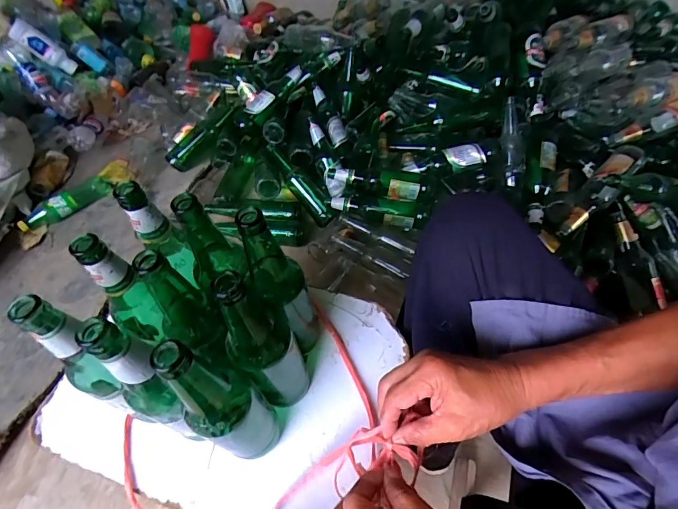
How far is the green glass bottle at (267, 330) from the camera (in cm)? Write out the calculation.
Edges: (230, 270), (287, 406)
True span ≈ 15.7 cm
Span in the image = √((287 - 230)² + (406 - 270)²) = 147 px
Focal length ≈ 390 px
Depth = focal length × true span / span in the image = 390 × 15.7 / 147 = 41.7 cm
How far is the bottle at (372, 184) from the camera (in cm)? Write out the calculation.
Edges: (324, 176), (432, 190)
True span ≈ 26.6 cm
Span in the image = √((432 - 324)² + (190 - 176)²) = 109 px
Depth = focal length × true span / span in the image = 390 × 26.6 / 109 = 95.2 cm
